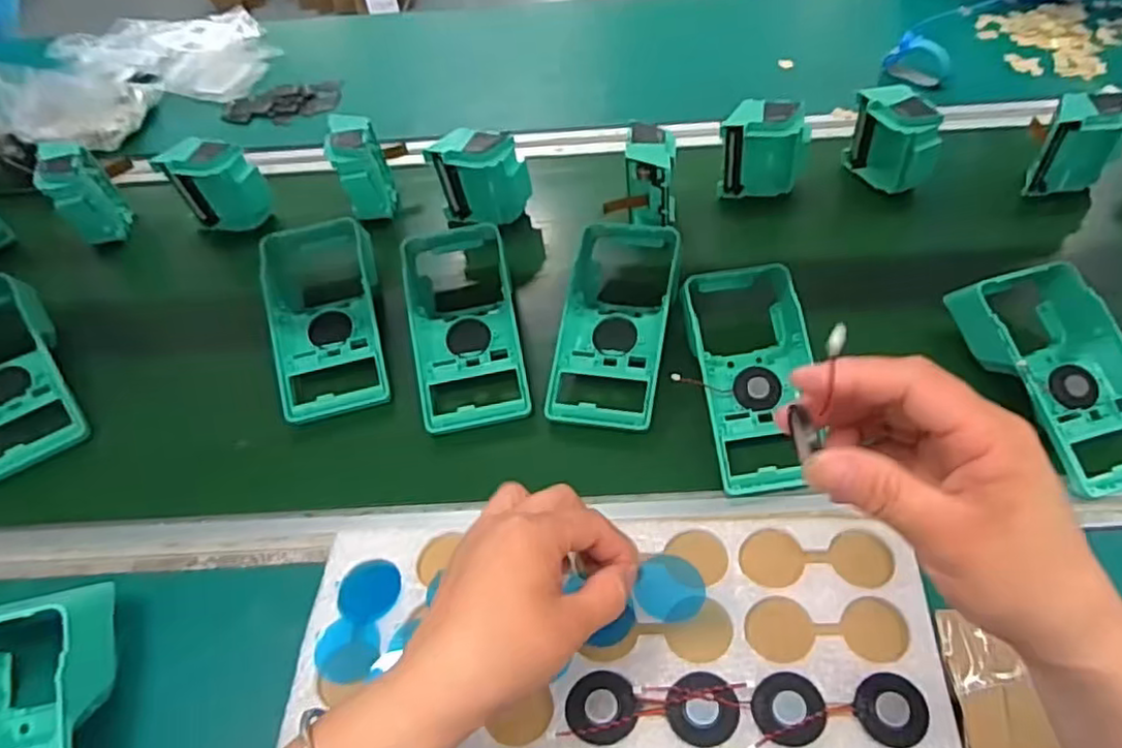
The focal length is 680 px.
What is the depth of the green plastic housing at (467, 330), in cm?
54.7
